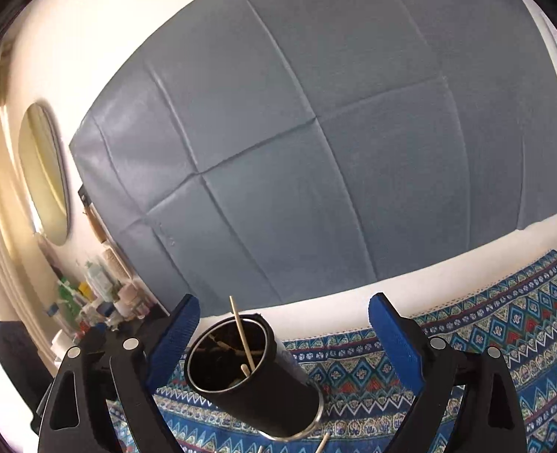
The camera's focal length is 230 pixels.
What depth does the camera see the spot at pixel column 148, row 207 at?
Options: 33 inches | 17 inches
=> 17 inches
need distance the spot at pixel column 246, row 310 to the spot at pixel column 161, row 365
Options: 18 inches | 26 inches | 13 inches
=> 18 inches
Taking the spot at pixel column 440, row 169 as the closer one, how much farther is the spot at pixel column 246, row 310?
Options: 18 inches | 6 inches | 13 inches | 9 inches
=> 9 inches
Work out how far the spot at pixel column 352, row 221 is from the camera's viewpoint.
Options: 7 inches | 3 inches | 14 inches
=> 14 inches
In three-dimensional space, how far apart are the spot at pixel column 384, row 261 and the spot at pixel column 148, row 207?
Options: 36 inches | 19 inches
=> 19 inches
Say the depth of the spot at pixel column 384, row 261.
Options: 14 inches | 32 inches | 7 inches | 70 inches
=> 14 inches
Say which is nearer to the lens: the spot at pixel column 161, row 365 or the spot at pixel column 130, row 135.
Options: the spot at pixel column 161, row 365 | the spot at pixel column 130, row 135
=> the spot at pixel column 161, row 365
how far is the spot at pixel column 440, row 169 from the spot at pixel column 352, row 221 in real life
Options: 7 inches | 15 inches | 10 inches | 23 inches
=> 7 inches
